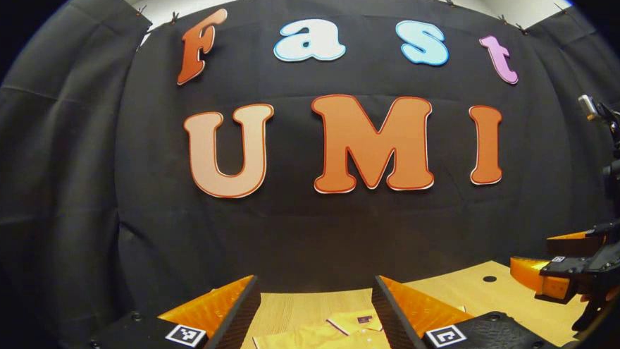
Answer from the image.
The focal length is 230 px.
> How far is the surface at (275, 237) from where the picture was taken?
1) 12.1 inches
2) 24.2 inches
2
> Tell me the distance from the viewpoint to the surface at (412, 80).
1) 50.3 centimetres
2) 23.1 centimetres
1
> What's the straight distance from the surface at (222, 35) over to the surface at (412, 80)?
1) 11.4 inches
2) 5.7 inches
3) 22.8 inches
3
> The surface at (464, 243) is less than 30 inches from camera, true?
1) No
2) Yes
2
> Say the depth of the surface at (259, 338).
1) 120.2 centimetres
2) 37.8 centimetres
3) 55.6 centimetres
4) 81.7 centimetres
2
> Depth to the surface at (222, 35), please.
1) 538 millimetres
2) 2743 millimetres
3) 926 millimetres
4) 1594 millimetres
1
